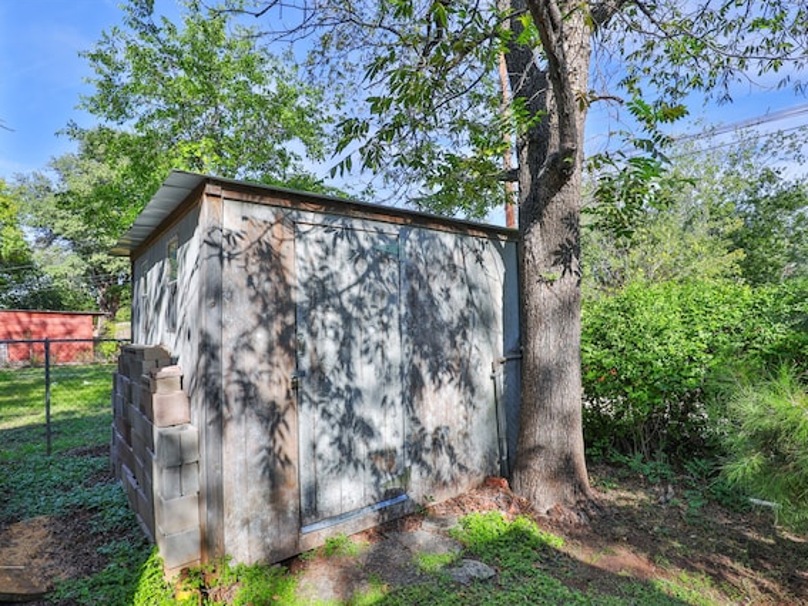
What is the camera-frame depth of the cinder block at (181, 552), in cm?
255.3
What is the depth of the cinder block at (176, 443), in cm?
258.4
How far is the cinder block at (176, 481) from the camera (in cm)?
257.8
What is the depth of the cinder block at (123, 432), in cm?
383.2
